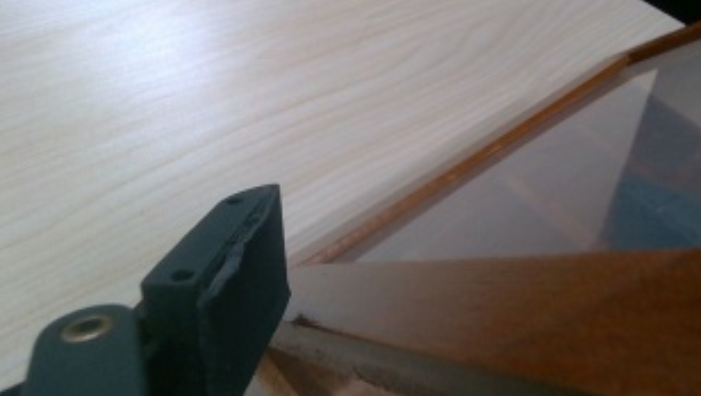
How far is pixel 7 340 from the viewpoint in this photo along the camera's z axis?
0.202m

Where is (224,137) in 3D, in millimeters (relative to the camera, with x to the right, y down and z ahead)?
(-68, -33, 280)

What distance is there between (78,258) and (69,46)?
0.154 meters

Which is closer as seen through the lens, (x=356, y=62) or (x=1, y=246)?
(x=1, y=246)

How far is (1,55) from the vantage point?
0.984ft

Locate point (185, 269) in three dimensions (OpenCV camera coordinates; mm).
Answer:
(-23, 10, 73)

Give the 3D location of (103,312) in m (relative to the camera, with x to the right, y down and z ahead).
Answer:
(-0.032, 0.015, 0.069)

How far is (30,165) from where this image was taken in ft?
0.833

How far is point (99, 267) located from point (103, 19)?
0.189 metres

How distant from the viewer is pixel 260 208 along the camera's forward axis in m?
0.089

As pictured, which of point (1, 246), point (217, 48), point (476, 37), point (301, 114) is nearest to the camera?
point (1, 246)

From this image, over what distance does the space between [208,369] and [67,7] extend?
344 millimetres

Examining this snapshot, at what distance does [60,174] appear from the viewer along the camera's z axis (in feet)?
0.829

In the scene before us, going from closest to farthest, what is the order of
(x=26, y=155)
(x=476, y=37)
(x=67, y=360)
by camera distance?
(x=67, y=360), (x=26, y=155), (x=476, y=37)

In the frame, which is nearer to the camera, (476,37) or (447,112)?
(447,112)

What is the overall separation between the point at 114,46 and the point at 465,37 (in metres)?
0.244

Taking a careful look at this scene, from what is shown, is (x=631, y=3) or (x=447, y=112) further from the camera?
(x=631, y=3)

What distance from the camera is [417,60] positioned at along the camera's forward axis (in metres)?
0.348

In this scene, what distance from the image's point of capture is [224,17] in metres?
0.352

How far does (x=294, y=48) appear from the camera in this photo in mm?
338

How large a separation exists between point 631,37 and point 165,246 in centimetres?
41.6

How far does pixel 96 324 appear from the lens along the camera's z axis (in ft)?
0.220

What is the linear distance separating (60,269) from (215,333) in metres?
0.182
